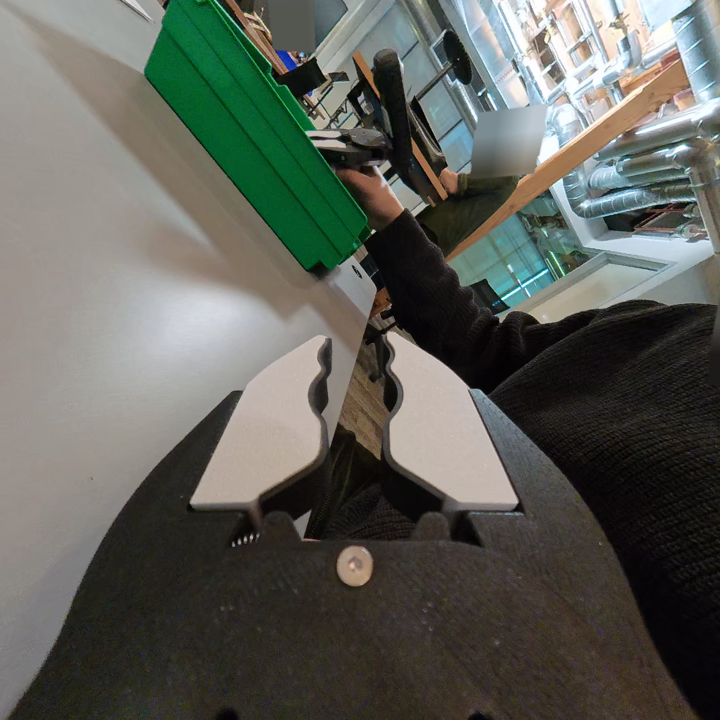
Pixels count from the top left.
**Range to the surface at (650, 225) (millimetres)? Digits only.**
3125

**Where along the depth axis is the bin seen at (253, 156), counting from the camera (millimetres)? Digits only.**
342

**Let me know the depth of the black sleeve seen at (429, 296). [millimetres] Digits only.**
475

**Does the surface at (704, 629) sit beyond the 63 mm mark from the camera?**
yes

